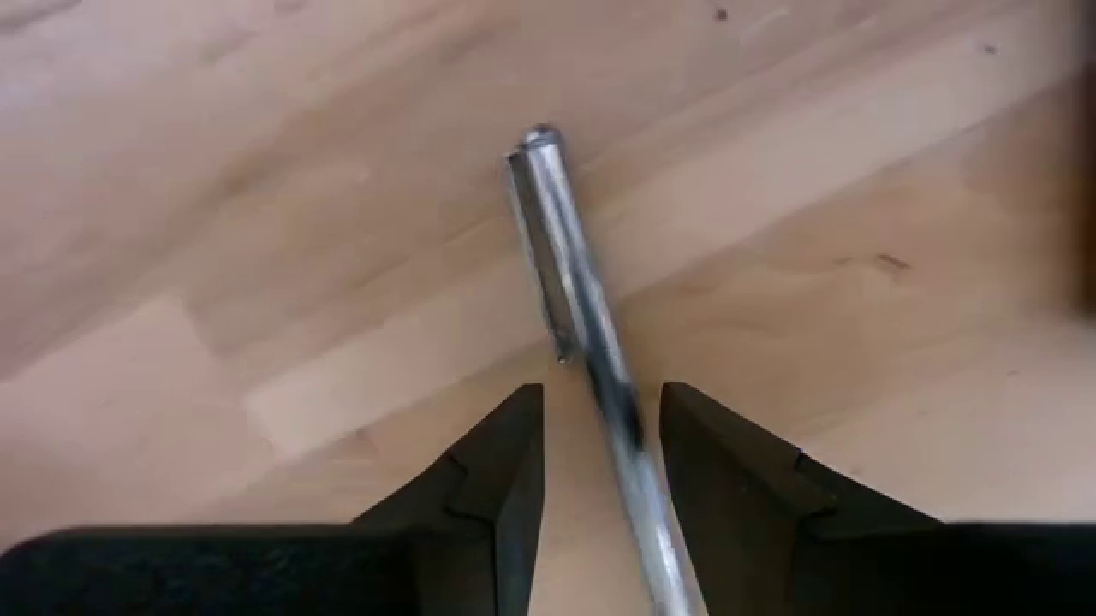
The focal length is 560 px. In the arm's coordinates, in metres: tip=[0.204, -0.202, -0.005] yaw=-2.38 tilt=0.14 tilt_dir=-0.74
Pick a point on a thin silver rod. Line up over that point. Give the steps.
Thin silver rod: pixel (572, 293)
Where the gripper would land: (603, 408)
Offset right in the image ≈ -0.006 m
Offset up in the image ≈ 0.023 m
Image right, in the arm's axes = (cos(yaw), sin(yaw)) = (cos(-2.38), sin(-2.38)) = (-0.724, -0.690)
Image up, in the arm's axes = (-sin(yaw), cos(yaw)) = (0.690, -0.724)
Move = offset right · image right + offset up · image up = -0.006 · (-0.724, -0.690) + 0.023 · (0.690, -0.724) = (0.020, -0.013) m
Target = tip + move = (0.204, -0.202) + (0.020, -0.013) = (0.224, -0.215) m
Length of the move = √(0.020² + (-0.013)²) = 0.024 m
Lined up to begin with (within 0.02 m)? 0.024 ≥ 0.02, so no
